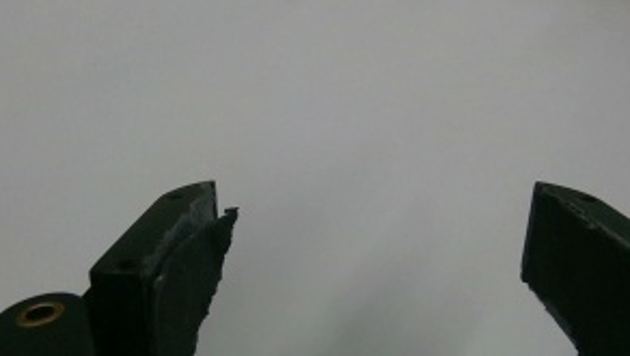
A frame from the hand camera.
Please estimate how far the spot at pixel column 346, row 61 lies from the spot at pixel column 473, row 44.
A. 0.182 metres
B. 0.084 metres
B. 0.084 metres

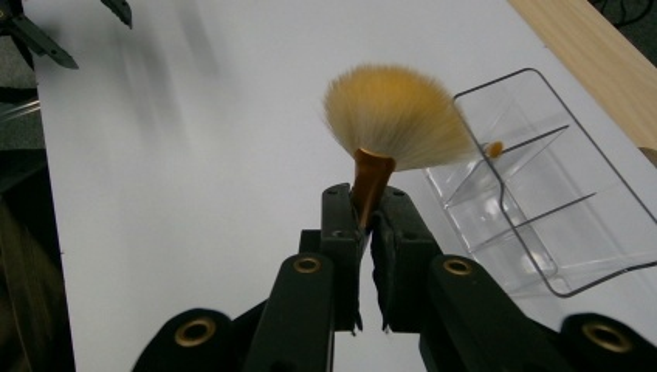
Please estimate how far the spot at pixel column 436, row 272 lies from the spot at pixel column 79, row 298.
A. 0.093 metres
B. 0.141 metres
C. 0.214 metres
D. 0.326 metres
D. 0.326 metres

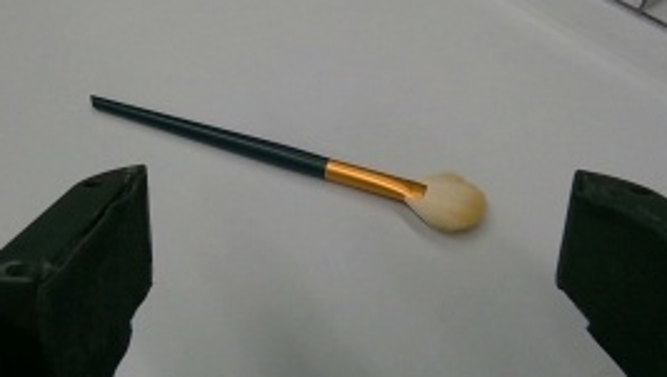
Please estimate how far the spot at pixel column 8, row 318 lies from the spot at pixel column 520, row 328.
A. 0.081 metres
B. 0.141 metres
B. 0.141 metres

